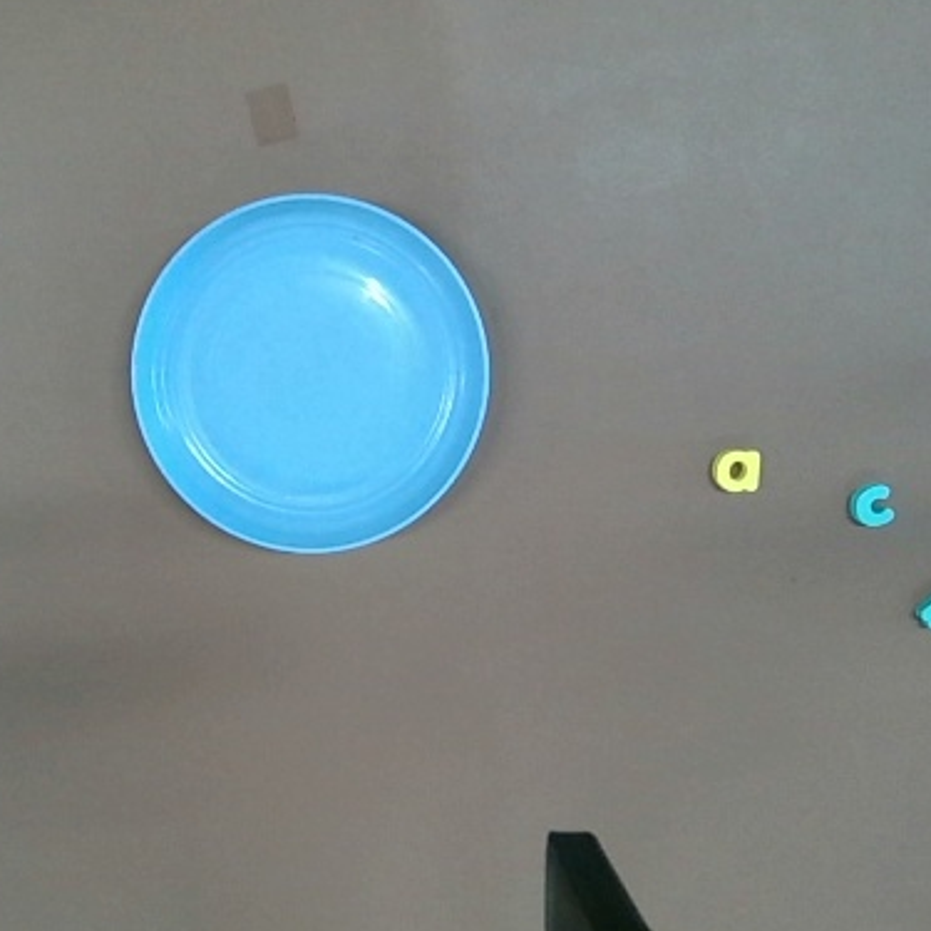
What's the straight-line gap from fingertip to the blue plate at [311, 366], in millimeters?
Roughly 409 millimeters.
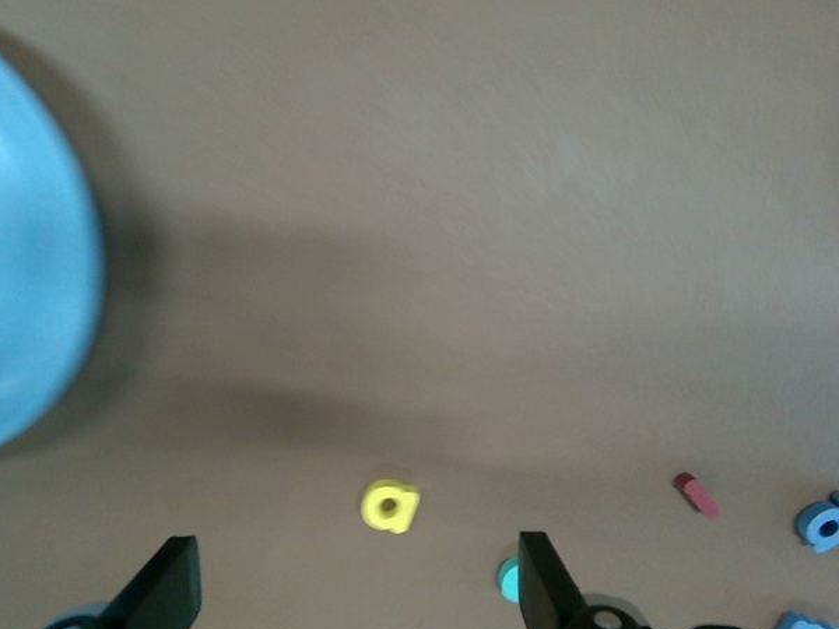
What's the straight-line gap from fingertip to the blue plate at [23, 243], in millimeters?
Roughly 195 millimeters.
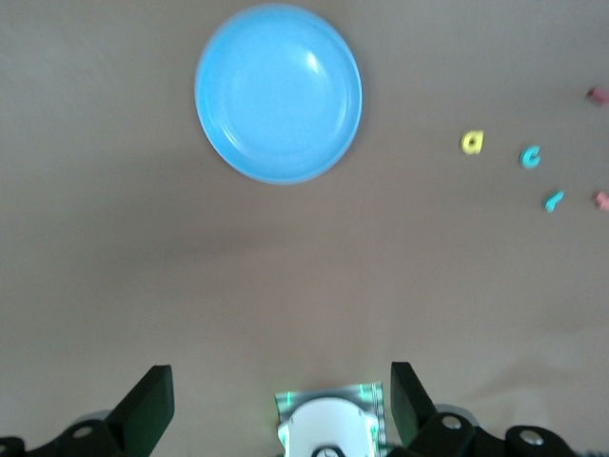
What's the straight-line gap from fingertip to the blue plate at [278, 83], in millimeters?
Roughly 375 millimeters.
